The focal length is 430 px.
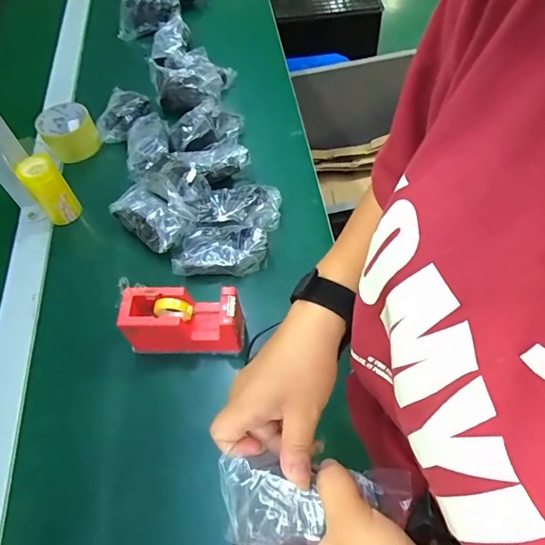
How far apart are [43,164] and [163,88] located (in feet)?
0.846

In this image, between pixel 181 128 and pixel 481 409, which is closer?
pixel 481 409

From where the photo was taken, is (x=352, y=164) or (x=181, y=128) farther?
(x=352, y=164)

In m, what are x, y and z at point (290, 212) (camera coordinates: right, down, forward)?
(0.026, -0.085, 0.610)

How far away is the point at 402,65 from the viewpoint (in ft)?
3.310

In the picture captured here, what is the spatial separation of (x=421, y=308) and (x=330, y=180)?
0.846 meters

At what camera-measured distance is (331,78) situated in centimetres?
97.7

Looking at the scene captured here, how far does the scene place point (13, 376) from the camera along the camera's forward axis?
68.8cm

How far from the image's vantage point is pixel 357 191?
103.0 centimetres

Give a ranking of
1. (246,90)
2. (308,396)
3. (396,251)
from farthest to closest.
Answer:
(246,90)
(308,396)
(396,251)

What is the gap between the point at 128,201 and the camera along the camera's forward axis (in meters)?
0.613

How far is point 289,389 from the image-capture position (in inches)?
11.37

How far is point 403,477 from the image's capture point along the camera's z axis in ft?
0.964

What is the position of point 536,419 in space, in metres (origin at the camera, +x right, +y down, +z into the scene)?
(0.096, 0.054, 0.158)

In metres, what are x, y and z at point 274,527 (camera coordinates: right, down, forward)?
(0.001, 0.167, 0.284)

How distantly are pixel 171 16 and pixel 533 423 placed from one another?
0.957 meters

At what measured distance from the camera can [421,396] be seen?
0.216m

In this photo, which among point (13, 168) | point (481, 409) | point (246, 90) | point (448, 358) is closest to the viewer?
point (481, 409)

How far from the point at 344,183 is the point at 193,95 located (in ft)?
1.393

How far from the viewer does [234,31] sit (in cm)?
113.4

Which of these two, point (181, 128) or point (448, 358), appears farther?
point (181, 128)

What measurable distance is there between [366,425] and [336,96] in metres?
0.846

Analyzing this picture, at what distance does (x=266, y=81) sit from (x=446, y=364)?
132.3cm
